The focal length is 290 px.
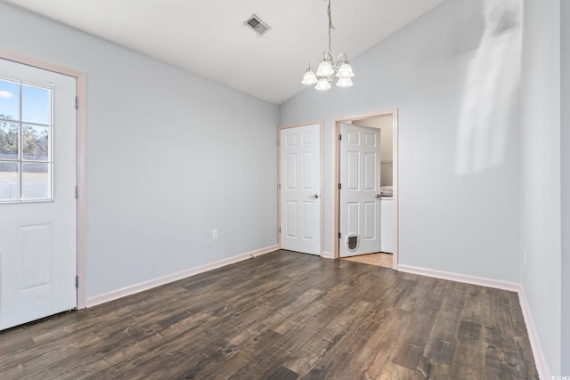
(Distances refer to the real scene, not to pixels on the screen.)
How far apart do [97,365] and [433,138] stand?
378 cm

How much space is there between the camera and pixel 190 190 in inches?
138

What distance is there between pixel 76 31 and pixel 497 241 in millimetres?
4574

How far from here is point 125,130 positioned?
2.85m

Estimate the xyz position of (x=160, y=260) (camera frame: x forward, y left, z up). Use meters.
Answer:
(3.18, 1.38, -0.78)

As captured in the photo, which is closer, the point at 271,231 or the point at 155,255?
the point at 155,255

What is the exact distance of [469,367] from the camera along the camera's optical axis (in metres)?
1.74

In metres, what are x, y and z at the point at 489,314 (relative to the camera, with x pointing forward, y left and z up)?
(2.43, -1.74, -1.06)

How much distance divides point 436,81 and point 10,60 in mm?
4078

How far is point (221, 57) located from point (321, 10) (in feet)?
4.01

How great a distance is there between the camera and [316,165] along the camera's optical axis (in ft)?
14.5

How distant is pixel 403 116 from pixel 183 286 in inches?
131

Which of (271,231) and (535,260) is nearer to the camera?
(535,260)

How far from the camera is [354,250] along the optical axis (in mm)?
4375

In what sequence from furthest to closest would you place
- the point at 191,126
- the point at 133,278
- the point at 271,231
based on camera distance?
the point at 271,231 > the point at 191,126 > the point at 133,278

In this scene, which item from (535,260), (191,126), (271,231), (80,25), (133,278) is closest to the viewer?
(535,260)

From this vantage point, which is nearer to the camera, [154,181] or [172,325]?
[172,325]

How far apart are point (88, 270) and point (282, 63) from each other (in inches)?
125

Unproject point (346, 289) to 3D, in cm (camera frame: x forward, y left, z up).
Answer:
(301, -64, -105)

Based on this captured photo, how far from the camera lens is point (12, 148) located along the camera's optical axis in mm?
2174

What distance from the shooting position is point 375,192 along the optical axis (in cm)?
455

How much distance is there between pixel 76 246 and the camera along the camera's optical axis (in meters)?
2.52

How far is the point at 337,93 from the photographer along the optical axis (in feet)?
13.7
